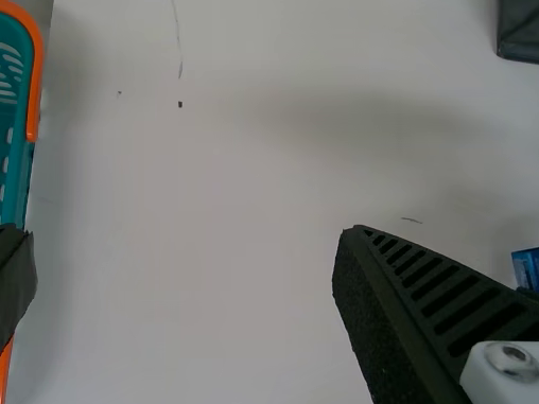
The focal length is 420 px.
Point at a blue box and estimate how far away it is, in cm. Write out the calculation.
Position in the image: (532, 263)
Edges: (531, 249), (531, 290)
Apparent span = 290 − 249 = 41 px
True span ≈ 3.8 cm
Distance from the camera = focal length × true span ÷ apparent span = 420 × 3.8 ÷ 41 = 38.9 cm
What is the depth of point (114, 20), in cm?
41.0
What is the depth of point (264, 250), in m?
0.389
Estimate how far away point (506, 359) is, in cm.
6.2
